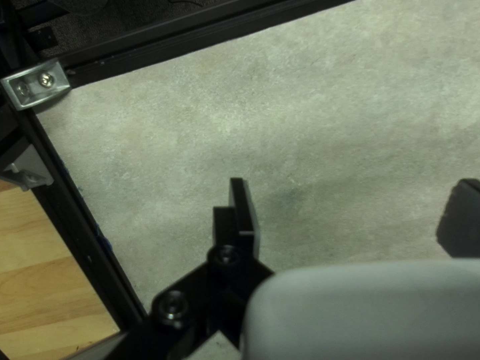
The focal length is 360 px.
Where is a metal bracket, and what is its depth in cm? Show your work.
Pixel: (37, 85)
Edge pixels: (8, 96), (64, 72)
Span in pixels = sqrt((64 - 8)^2 + (96 - 72)^2) = 61 px
True span ≈ 3.5 cm
Depth = focal length * true span / span in pixels = 360 * 3.5 / 61 = 20.7 cm
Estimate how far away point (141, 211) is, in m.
0.270
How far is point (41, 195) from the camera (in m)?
0.238
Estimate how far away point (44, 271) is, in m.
0.301
